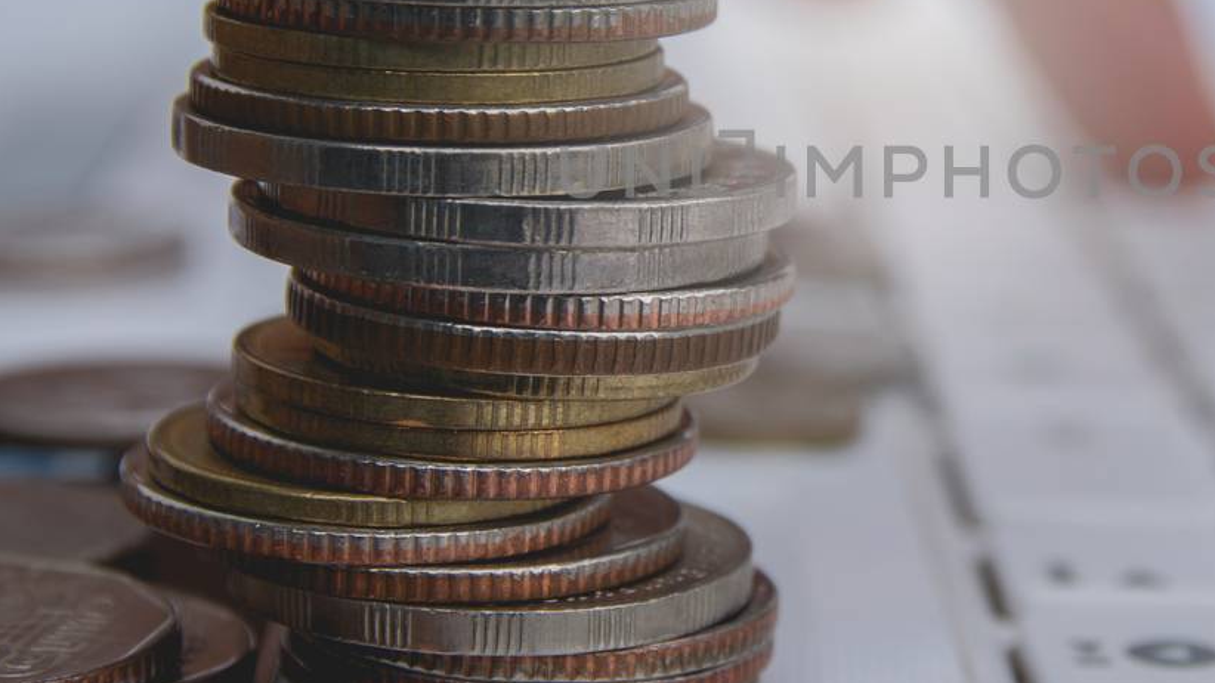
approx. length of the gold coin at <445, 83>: 1.9cm
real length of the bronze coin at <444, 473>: 2.0cm
